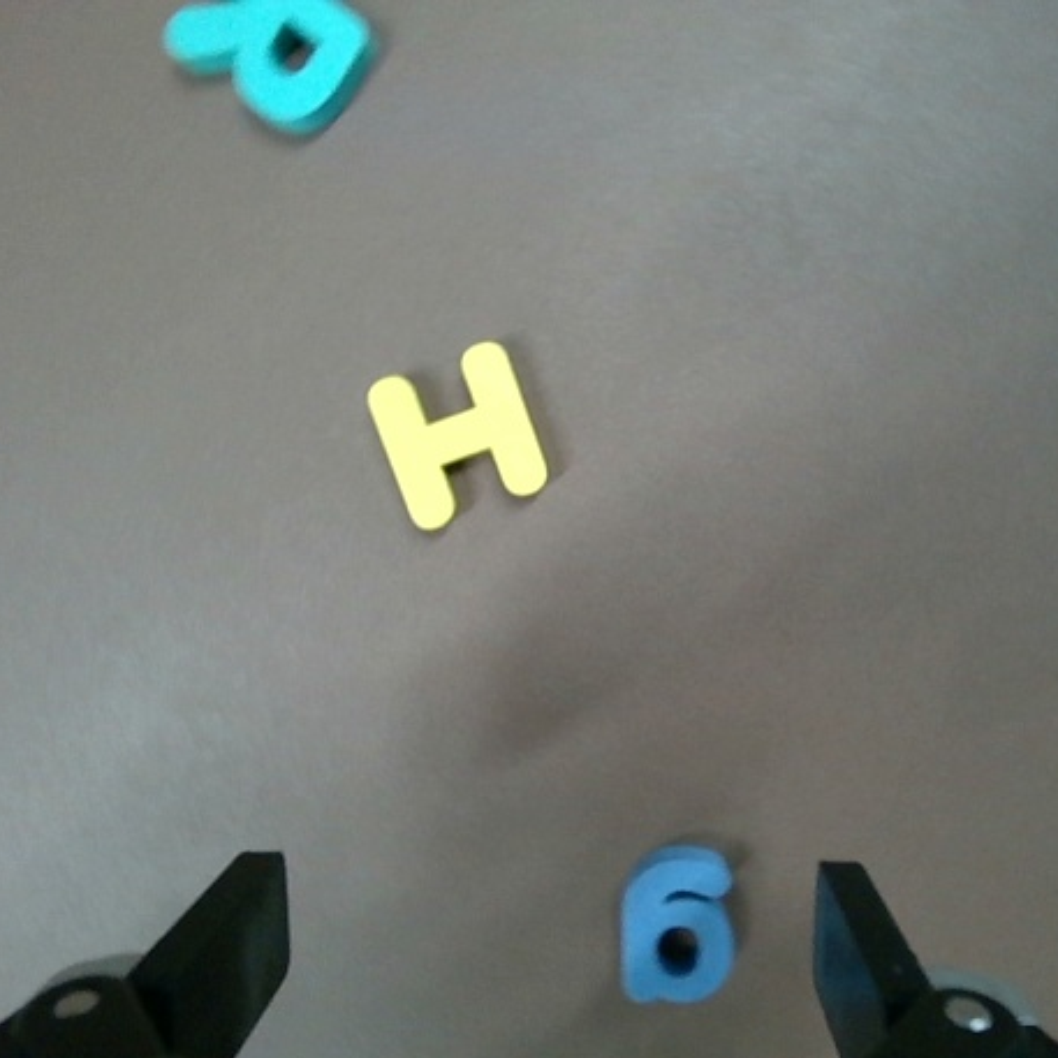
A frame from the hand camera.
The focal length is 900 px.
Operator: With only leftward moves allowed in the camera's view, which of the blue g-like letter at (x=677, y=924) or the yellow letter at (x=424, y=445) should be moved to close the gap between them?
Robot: The blue g-like letter
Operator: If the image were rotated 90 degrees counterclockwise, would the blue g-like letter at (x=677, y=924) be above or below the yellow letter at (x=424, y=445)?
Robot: Above
